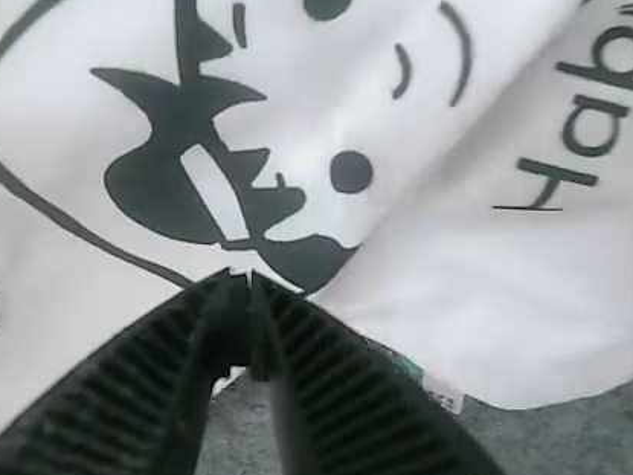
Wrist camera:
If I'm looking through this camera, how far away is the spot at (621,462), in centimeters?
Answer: The spot at (621,462) sits about 25.3 cm away.
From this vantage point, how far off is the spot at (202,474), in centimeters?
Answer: Roughly 25.3 cm.
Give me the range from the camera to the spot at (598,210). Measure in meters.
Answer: Looks like 0.207 m.
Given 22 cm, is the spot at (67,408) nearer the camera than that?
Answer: yes
